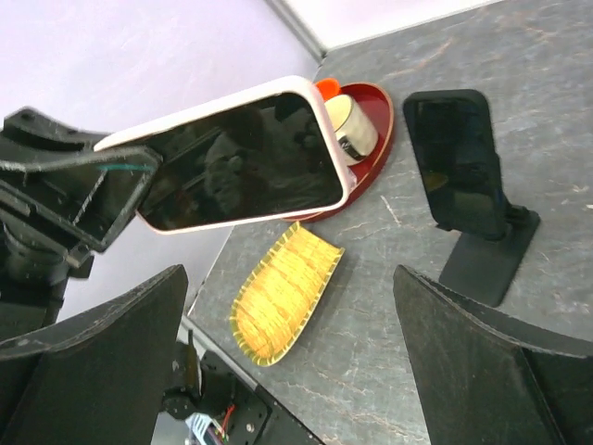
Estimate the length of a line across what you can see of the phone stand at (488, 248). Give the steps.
Actual size ≈ 6.8 cm
Edge pixels: (461, 235), (519, 263)
Size in the image = √((519 - 461)² + (263 - 235)²) = 64 px
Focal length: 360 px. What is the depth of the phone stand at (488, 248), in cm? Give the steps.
Distance = focal length · actual size / size in the image = 360 · 6.8 / 64 = 38.2 cm
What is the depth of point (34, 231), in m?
0.24
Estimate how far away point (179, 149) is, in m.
0.20
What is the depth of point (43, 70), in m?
0.61
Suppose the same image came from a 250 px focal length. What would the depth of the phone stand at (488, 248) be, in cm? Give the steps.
Distance = focal length · actual size / size in the image = 250 · 6.8 / 64 = 26.6 cm
